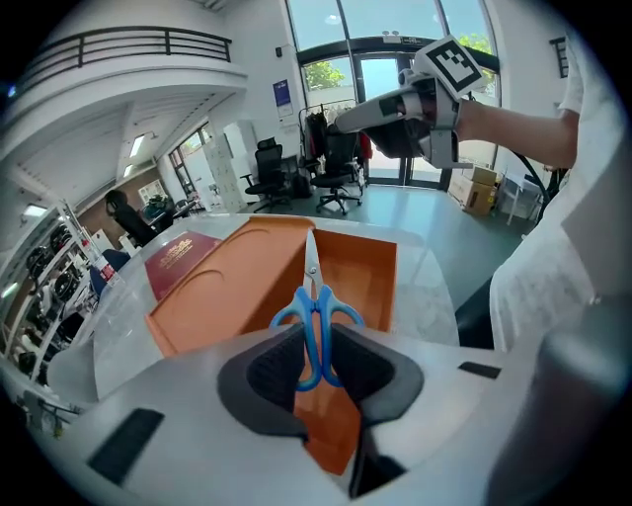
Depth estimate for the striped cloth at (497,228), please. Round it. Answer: There isn't a striped cloth in this view.
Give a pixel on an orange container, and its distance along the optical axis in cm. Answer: (367,264), 23 cm
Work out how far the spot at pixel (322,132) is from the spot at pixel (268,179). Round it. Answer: ~119 cm
